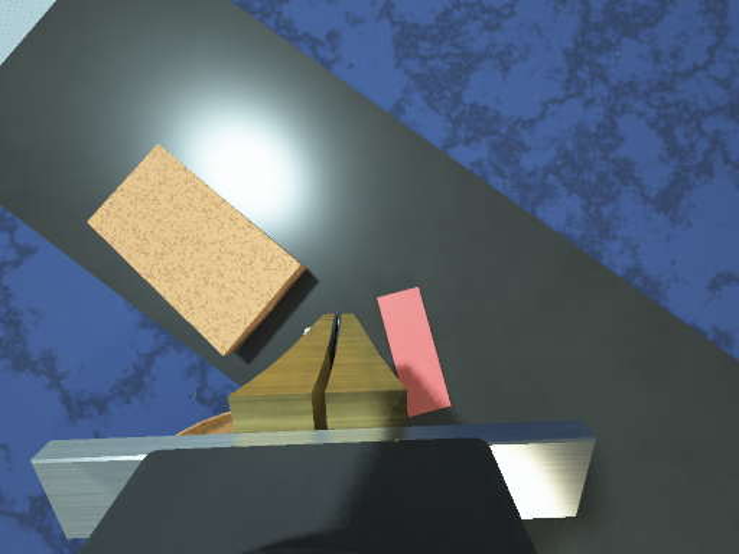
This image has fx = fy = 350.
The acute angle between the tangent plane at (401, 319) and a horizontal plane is 0°.
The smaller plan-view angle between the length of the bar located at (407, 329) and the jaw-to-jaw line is 77°.
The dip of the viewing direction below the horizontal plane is 86°.
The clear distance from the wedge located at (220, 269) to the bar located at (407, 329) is 49 millimeters.
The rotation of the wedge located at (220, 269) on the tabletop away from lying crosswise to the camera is 40°.
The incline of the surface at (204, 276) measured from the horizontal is 10°.
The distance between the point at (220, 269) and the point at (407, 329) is 120 millimeters.
